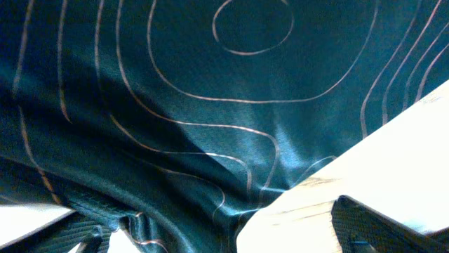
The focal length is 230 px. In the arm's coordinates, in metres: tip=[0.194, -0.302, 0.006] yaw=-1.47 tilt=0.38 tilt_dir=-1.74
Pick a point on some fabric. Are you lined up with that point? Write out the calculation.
Fabric: at (183, 104)
Going straight down, the gripper lands at: (211, 180)
Offset right in the picture ~ -0.009 m
Offset up in the picture ~ 0.040 m
Picture right, in the arm's axes = (cos(yaw), sin(yaw)) = (cos(-1.47), sin(-1.47)) = (0.101, -0.995)
Picture up, in the arm's axes = (-sin(yaw), cos(yaw)) = (0.995, 0.101)
Move = offset right * picture right + offset up * picture up = -0.009 * (0.101, -0.995) + 0.040 * (0.995, 0.101) = (0.039, 0.013) m
Target = tip + move = (0.194, -0.302) + (0.039, 0.013) = (0.233, -0.289) m
Distance to move = sqrt(0.039**2 + 0.013**2) = 0.041 m
Lined up (within 0.02 m)? 0.041 >= 0.02, so no
